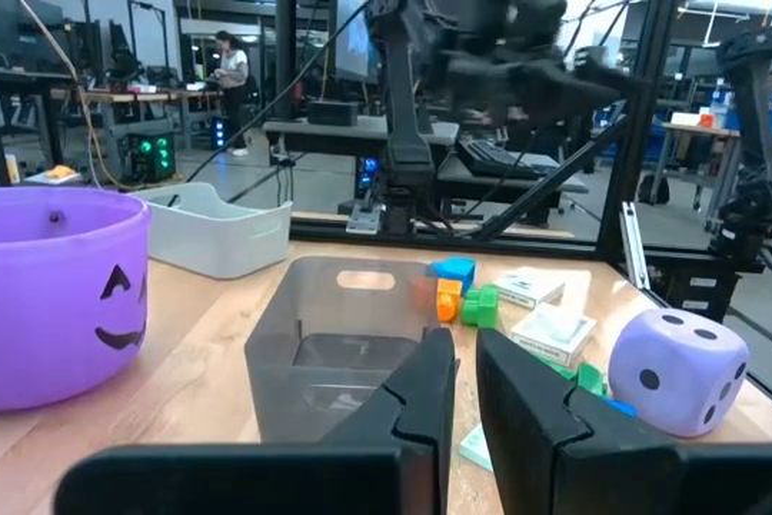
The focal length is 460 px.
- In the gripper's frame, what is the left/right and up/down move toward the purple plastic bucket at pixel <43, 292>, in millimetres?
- left: 251 mm; down: 63 mm
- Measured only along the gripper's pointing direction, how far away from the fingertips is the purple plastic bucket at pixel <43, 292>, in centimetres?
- 17.2 cm
